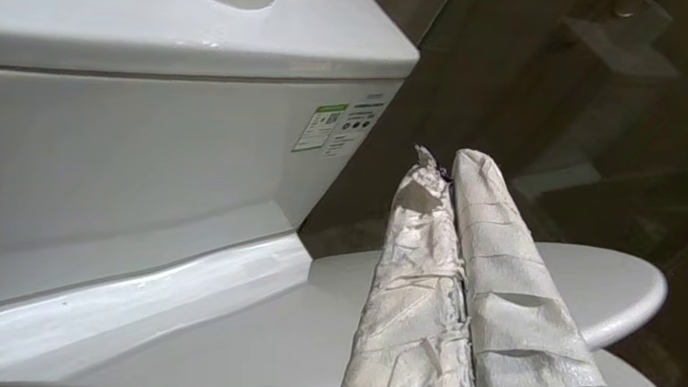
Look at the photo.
[request] Judging by depth only, is the spot at <5, 232> nearer to the viewer than the spot at <51, 309>? Return a boolean.
[reply] True
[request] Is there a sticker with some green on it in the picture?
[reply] Yes, there is.
[request] Checking: how far is the spot at <365, 83> from my camera right now? (in centimeters) Reply in plain English.
[reply] The depth is 59.0 centimeters.
[request] how far away is the cistern at <98, 147> from the camera in this shot
(in centimeters) Reply in plain English.
[reply] Close to 45.1 centimeters.
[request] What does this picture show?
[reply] A gripper with two fingers wrapped in worn white material is held over a white toilet, with a dark, shiny surface behind it.
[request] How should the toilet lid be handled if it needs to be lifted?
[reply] Lift it gently by its front edge and tilt it back slowly without letting it slam.
[request] Is the spot at <490, 50> less than 63 centimeters from the camera? Return a boolean.
[reply] False
